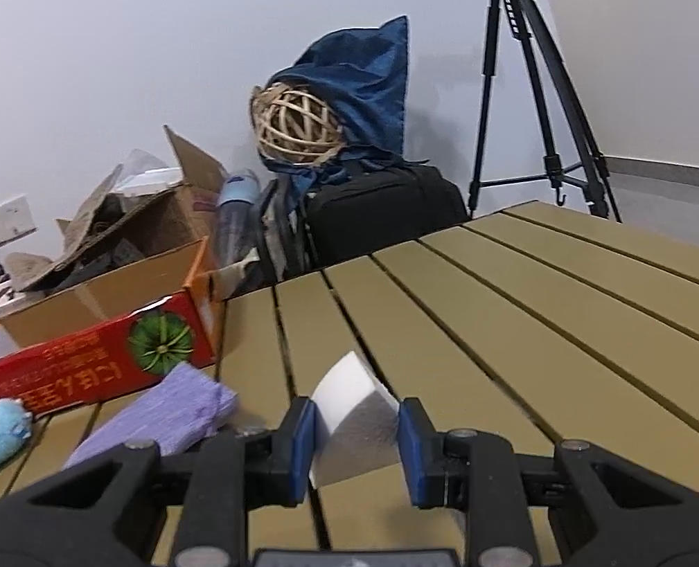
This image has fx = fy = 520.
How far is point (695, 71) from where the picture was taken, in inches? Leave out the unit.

69.9

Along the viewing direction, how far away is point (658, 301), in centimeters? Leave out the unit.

30.5

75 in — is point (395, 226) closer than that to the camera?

Yes.

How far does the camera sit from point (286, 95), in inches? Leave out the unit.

37.7

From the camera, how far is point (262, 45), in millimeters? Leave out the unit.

1056

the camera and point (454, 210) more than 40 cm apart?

Yes.

